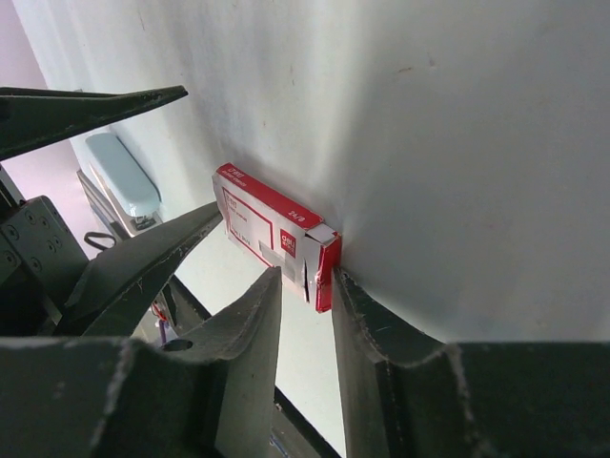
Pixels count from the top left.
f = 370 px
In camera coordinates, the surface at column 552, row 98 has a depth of 6.9 centimetres.
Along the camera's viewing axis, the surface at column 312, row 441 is 25.8 centimetres out.
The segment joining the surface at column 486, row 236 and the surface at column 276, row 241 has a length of 8.6 centimetres.
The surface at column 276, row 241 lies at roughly 15.5 centimetres from the camera.
